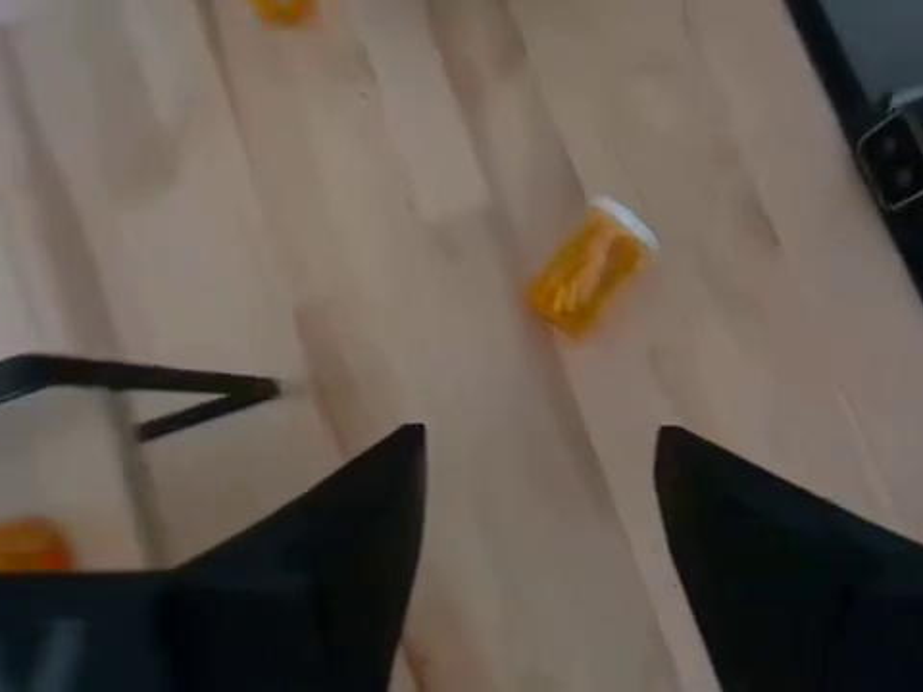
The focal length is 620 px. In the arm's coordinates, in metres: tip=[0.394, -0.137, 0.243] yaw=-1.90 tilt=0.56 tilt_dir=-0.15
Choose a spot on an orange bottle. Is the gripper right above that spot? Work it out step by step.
Orange bottle: pixel (604, 252)
Spot straight below the gripper: (566, 473)
Error right in the image ≈ 0.026 m
Error up in the image ≈ 0.125 m
Image right, in the arm's axes = (cos(yaw), sin(yaw)) = (cos(-1.90), sin(-1.90)) = (-0.323, -0.946)
Image up, in the arm's axes = (-sin(yaw), cos(yaw)) = (0.946, -0.323)
Move = error right × image right + error up × image up = 0.026 × (-0.323, -0.946) + 0.125 × (0.946, -0.323) = (0.110, -0.065) m
Target = tip + move = (0.394, -0.137) + (0.110, -0.065) = (0.504, -0.202) m
Length of the move = √(0.110² + (-0.065)²) = 0.128 m
Lined up (within 0.02 m)? 0.128 ≥ 0.02, so no
